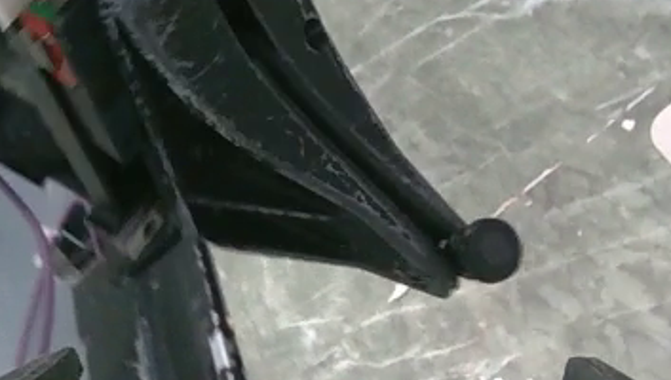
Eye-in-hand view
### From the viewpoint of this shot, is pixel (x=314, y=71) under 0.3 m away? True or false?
True.

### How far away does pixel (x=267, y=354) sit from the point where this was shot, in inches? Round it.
Approximately 19 in.

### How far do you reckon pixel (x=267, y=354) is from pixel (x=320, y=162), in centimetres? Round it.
Approximately 30 cm.

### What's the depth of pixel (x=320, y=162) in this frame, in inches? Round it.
Approximately 8 in.

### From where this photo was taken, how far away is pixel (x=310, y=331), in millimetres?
Approximately 474 mm.

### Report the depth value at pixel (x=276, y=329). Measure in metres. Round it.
Approximately 0.49 m.

